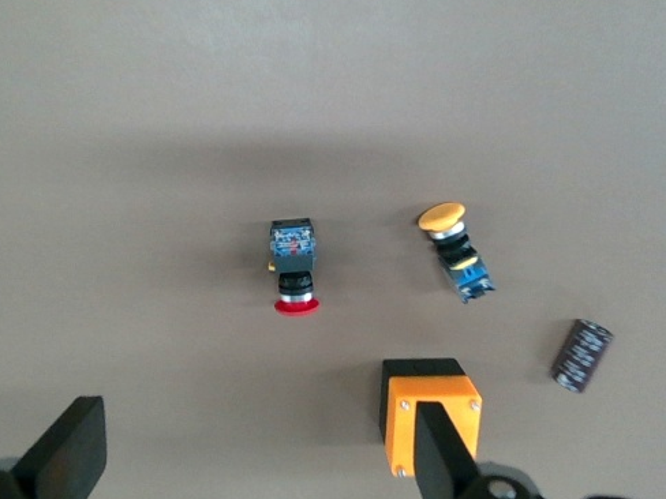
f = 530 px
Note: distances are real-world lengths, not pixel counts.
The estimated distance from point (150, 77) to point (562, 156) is 13.8 inches.
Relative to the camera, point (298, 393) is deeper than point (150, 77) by 4.1 inches.
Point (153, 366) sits 19.0 inches from the camera.
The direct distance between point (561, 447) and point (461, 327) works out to 7.0 inches.
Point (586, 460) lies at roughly 22.2 inches from the camera.
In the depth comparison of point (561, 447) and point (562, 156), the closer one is point (562, 156).
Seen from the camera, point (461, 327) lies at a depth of 19.8 inches.
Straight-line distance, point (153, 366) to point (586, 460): 17.5 inches.
